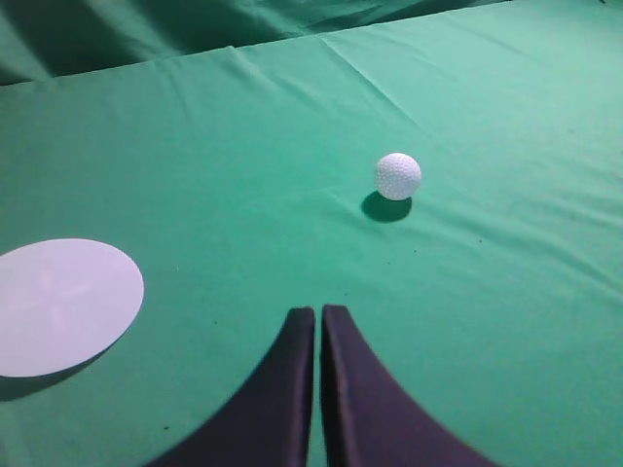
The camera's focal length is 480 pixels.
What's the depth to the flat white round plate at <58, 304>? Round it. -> 33 cm
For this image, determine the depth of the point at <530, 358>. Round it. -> 30 cm
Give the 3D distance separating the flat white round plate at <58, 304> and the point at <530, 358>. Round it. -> 31 cm
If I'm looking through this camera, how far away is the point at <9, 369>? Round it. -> 29 cm
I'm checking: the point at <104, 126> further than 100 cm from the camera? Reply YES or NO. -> NO
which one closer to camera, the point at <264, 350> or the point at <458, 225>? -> The point at <264, 350>
